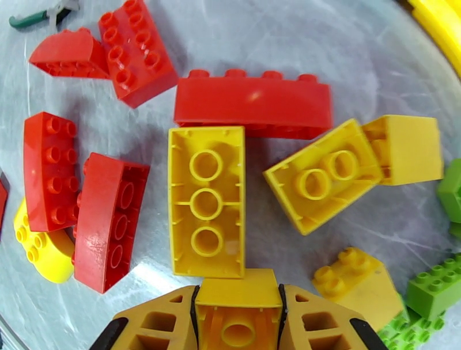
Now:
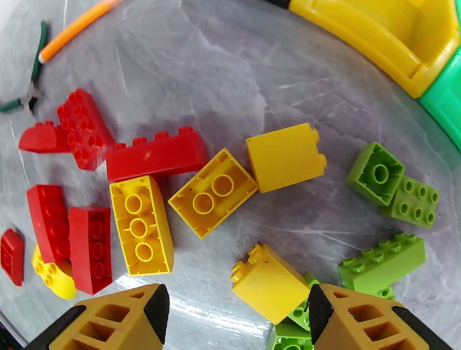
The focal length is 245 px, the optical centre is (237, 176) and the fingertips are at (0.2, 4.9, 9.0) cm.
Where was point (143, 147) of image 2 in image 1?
[247, 82]
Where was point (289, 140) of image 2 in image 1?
[420, 131]
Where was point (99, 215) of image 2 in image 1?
[135, 174]
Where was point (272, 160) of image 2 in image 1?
[406, 148]
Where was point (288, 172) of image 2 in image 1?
[416, 167]
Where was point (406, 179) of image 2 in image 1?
out of view
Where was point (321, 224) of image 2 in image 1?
[408, 233]
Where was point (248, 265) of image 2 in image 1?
[345, 273]
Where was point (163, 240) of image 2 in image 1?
[244, 229]
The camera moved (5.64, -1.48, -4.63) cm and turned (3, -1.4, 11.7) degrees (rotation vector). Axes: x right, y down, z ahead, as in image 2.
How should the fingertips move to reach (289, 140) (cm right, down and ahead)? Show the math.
Same point in image 1: (420, 131)
Lens distortion: too large to triangulate
Depth by eye ≈ 13.6 cm
Right of the camera = (x − centre x) × depth / focal length = (289 − 237) × 13.6 / 245 = 2.9 cm
Down from the camera = (y − centre y) × depth / focal length = (140 − 176) × 13.6 / 245 = -2.0 cm
Offset = (right, down, depth) − fingertips = (2.9, -2.0, 13.6) − (0.2, 4.9, 9.0) = (2.7, -6.9, 4.6) cm
Would closing now pinch that exact spot? no
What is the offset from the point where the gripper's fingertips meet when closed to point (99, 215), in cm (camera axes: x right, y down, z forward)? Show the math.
Same point in image 1: (135, 174)
Lens distortion: too large to triangulate
Depth by eye ≈ 15.8 cm
Right of the camera ≈ -10.2 cm
Down from the camera ≈ 2.9 cm
Offset = (right, down, depth) − fingertips = (-10.2, 2.9, 15.8) − (0.2, 4.9, 9.0) = (-10.4, -2.0, 6.8) cm
Would closing now pinch that exact spot? no
